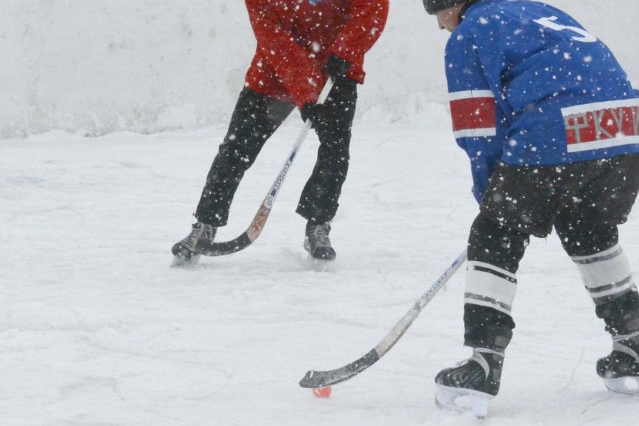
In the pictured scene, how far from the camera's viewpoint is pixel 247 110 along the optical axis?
9751mm

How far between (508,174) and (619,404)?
24.7 inches

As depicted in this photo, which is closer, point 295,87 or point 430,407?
point 430,407

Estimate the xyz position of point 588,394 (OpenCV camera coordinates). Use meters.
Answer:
(0.58, 0.39, 6.40)

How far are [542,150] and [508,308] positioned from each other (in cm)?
38

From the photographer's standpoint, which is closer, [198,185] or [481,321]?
[481,321]

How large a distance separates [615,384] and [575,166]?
0.67 metres

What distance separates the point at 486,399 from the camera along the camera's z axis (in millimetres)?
5994

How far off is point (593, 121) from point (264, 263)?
13.5ft

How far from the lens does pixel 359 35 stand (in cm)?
943

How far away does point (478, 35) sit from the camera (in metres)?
5.93

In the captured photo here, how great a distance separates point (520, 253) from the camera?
6075 mm

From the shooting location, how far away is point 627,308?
6203 mm

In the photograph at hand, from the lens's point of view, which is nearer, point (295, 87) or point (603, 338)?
point (603, 338)

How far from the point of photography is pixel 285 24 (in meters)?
9.59

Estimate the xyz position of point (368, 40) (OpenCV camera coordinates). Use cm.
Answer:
(16, -55, 950)

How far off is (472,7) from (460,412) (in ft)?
2.76

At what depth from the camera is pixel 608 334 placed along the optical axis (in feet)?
24.8

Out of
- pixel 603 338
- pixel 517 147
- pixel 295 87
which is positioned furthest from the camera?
pixel 295 87

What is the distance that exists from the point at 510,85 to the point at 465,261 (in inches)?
29.0

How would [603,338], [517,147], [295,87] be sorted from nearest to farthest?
[517,147], [603,338], [295,87]

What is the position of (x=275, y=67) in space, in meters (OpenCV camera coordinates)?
(-0.14, -0.46, 9.43)

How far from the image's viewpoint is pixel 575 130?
585cm
